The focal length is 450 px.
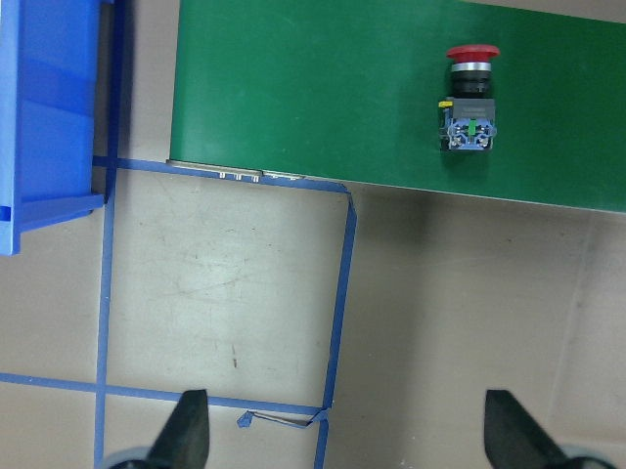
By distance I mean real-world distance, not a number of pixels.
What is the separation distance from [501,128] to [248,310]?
0.293 metres

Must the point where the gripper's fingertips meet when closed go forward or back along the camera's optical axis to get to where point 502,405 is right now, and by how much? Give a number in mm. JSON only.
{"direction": "back", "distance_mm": 27}

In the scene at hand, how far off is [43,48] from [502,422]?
1.255ft

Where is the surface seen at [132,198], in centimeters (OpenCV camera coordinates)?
(-18.3, -3.5, 44.8)

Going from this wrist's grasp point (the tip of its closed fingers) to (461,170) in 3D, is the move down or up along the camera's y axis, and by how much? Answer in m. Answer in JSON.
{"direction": "up", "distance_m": 0.111}

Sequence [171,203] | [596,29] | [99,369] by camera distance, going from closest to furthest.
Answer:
[596,29], [171,203], [99,369]

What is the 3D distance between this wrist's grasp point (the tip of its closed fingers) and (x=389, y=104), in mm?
268

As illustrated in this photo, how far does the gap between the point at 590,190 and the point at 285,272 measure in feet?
0.934

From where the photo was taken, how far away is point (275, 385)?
480 mm

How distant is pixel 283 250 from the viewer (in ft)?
1.498

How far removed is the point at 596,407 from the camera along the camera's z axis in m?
0.487

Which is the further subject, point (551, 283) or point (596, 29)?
point (551, 283)

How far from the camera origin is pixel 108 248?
0.456m

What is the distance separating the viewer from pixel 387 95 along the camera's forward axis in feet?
1.203

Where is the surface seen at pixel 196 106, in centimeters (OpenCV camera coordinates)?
(-9.8, -10.3, 36.5)

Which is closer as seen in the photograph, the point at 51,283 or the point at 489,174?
the point at 489,174

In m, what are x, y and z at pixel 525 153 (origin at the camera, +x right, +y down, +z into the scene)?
(0.173, -0.066, 0.375)

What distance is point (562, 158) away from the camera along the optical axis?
0.376 meters

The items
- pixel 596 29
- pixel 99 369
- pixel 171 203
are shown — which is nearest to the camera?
pixel 596 29

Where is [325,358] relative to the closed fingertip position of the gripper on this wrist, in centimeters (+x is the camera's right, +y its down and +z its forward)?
(-0.4, 7.2, 31.5)

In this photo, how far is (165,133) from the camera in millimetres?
437

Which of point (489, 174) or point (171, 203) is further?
point (171, 203)

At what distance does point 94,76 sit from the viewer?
0.420 m

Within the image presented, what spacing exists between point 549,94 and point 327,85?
0.595ft

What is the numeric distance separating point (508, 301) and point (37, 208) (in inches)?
17.18

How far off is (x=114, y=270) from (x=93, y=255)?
2.6 centimetres

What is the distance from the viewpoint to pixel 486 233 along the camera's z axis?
454mm
